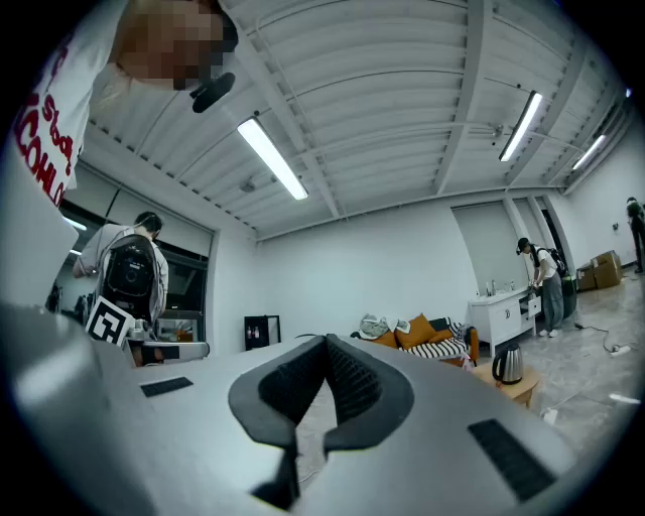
Checking the spot at pixel <266, 280> against the spot at pixel <358, 315>, the one with less depth is the spot at pixel <358, 315>.
The spot at pixel <432, 341> has a depth from the camera of 176 cm.
The actual distance between the spot at pixel <354, 239> and the spot at pixel <371, 218> is close to 56 cm.
Straight-line distance, the spot at pixel <432, 341> to the spot at pixel <344, 257>: 201 cm.
